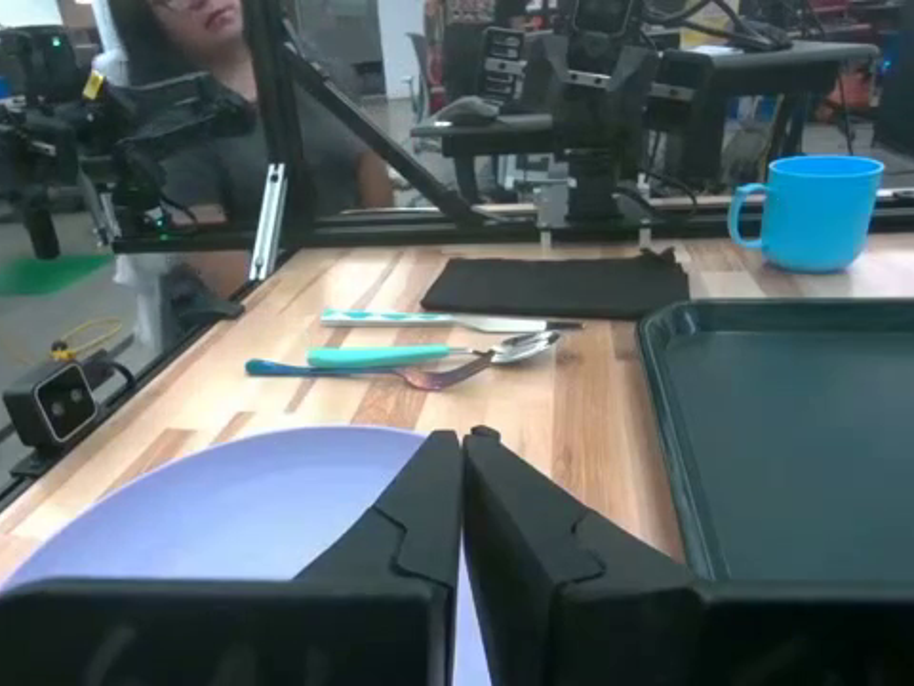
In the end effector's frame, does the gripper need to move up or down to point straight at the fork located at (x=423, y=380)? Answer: down
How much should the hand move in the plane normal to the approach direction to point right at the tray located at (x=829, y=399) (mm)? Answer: 262 millimetres to the right / 112 millimetres down
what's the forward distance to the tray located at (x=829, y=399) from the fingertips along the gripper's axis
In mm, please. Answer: 258 millimetres
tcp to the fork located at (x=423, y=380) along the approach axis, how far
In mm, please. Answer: 326 millimetres
